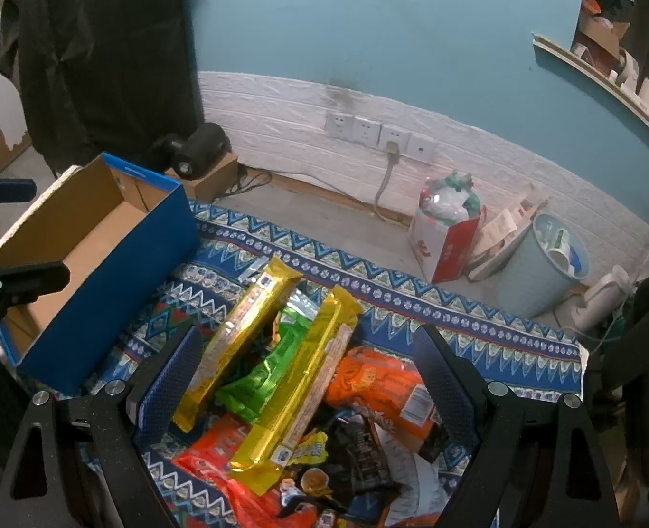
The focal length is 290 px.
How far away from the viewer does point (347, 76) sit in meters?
0.657

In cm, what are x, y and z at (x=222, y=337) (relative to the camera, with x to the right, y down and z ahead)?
(-9.9, 7.2, 26.8)

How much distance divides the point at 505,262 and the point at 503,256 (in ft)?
0.125

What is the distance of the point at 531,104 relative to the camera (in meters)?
0.504

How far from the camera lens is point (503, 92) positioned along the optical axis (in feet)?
1.716

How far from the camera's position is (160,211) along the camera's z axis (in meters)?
0.286

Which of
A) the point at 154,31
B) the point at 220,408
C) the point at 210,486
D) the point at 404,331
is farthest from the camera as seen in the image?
the point at 154,31

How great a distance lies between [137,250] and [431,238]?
626 mm

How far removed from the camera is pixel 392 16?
0.495 m

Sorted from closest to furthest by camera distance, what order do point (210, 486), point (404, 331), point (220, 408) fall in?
point (210, 486), point (220, 408), point (404, 331)

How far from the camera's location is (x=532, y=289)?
652 millimetres

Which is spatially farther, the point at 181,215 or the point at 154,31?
the point at 154,31

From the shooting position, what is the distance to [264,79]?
0.728 m

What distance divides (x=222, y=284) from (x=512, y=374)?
1.282 ft

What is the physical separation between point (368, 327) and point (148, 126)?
2.772 feet

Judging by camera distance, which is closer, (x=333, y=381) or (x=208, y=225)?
(x=333, y=381)

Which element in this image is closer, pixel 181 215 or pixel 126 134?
pixel 181 215

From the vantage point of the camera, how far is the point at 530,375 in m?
0.301

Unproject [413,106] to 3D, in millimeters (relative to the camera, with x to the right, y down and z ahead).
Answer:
(236, -403, 656)

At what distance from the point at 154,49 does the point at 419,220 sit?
88.3 centimetres

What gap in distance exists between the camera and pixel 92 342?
0.792 feet

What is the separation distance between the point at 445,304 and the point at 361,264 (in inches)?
4.77

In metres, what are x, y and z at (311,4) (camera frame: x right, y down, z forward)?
(-0.023, -0.642, 0.514)
